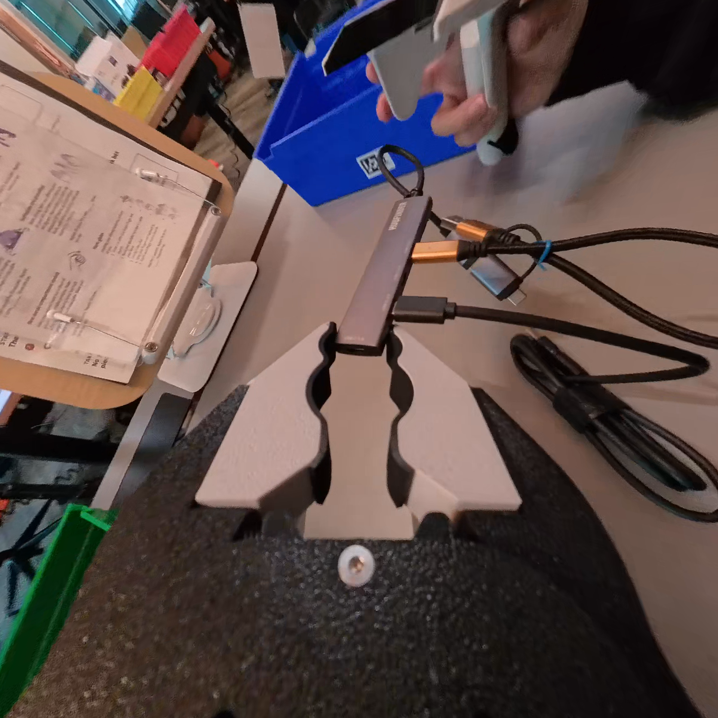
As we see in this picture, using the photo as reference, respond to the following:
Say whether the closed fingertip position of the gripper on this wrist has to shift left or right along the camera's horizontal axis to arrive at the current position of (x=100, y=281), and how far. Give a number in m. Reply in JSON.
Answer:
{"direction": "left", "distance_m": 0.279}

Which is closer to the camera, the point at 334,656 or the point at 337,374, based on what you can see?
the point at 334,656

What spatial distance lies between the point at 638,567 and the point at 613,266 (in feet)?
0.627

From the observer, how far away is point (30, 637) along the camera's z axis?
0.883ft

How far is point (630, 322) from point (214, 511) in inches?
10.18

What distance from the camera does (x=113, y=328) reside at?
32.1cm

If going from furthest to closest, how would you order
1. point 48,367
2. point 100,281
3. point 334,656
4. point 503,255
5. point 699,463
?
point 100,281 → point 48,367 → point 503,255 → point 699,463 → point 334,656

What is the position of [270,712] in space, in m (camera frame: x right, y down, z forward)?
(-0.011, 0.043, 0.037)

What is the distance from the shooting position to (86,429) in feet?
7.684

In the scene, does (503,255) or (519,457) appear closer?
(519,457)

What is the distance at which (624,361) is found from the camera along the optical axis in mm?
195

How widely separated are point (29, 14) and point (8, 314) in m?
7.733

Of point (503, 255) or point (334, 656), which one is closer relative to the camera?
point (334, 656)

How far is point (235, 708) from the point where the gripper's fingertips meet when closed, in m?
0.130

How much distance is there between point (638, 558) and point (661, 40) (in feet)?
1.054

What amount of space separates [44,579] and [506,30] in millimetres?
553

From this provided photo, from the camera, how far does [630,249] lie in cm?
21.7

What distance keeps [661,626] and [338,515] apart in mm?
199

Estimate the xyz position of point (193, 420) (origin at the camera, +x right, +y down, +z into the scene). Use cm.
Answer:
(-23.3, 8.6, 42.3)

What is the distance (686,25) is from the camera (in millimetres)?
188

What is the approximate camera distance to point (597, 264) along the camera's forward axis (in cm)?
22.5

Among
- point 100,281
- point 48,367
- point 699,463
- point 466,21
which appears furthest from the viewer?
point 100,281

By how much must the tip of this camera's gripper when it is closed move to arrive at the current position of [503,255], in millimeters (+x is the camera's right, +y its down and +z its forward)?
(128, -77, 115)

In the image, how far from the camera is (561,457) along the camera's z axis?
19.4 centimetres

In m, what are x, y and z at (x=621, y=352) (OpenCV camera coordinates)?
(0.172, -0.005, 0.198)

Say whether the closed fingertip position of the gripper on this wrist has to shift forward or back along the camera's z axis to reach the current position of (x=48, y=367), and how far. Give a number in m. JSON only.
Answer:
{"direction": "forward", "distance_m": 0.145}

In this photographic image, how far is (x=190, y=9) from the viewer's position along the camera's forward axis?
3549mm
